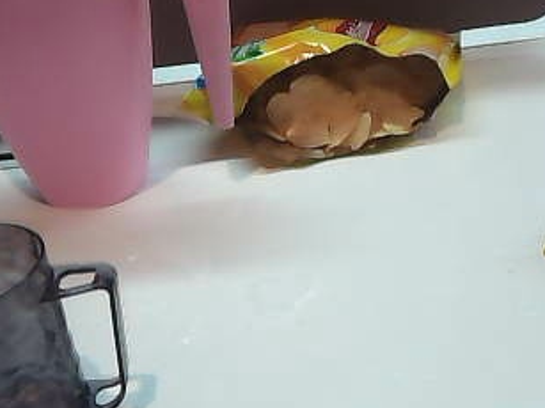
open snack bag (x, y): [341, 91]
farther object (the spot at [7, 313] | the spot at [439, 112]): The spot at [439, 112].
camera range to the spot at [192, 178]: 24.4 inches.
